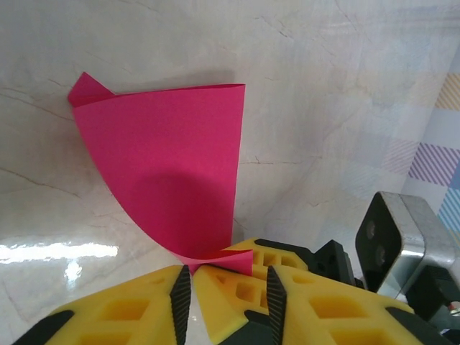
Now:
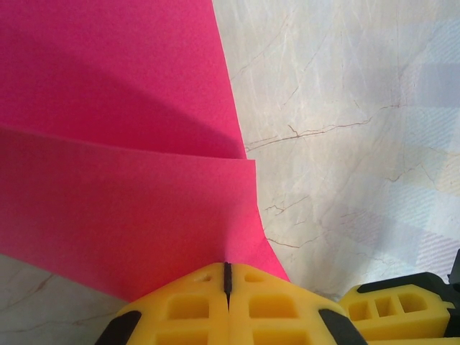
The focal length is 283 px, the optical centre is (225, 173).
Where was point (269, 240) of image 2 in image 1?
[234, 218]
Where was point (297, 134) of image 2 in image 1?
[259, 161]
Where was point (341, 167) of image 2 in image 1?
[280, 186]
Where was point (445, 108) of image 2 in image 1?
[355, 165]
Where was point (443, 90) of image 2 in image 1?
[354, 153]
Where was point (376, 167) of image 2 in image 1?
[303, 193]
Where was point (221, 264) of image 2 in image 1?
on the gripper
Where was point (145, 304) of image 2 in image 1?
on the gripper
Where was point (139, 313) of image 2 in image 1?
on the gripper
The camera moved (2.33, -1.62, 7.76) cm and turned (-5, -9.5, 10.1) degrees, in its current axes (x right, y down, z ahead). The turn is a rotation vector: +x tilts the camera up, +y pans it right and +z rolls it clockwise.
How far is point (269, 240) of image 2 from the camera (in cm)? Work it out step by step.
In image 1: (234, 218)
Lens distortion: small
Without the rotation = (234, 218) rotated by (5, 9.5, -10.1) degrees = (287, 187)
Shift in y = 187 - 240 = -53 px
Pixels from centre = 187 - 173 = 14 px
Depth = (focal length * move down - pixels from centre * move ahead) / shift = (283 * (-1.62) - 14 * 7.76) / (-53) = (-458.46 - 108.64) / (-53) = -567.1 / (-53) = 10.7 cm
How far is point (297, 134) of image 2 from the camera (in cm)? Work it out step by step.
In image 1: (259, 161)
Lens distortion: small
Without the rotation = (259, 161) rotated by (5, 9.5, -10.1) degrees = (303, 125)
Shift in y = 125 - 134 = -9 px, too small to triangulate
Estimated depth ~ 10.6 cm
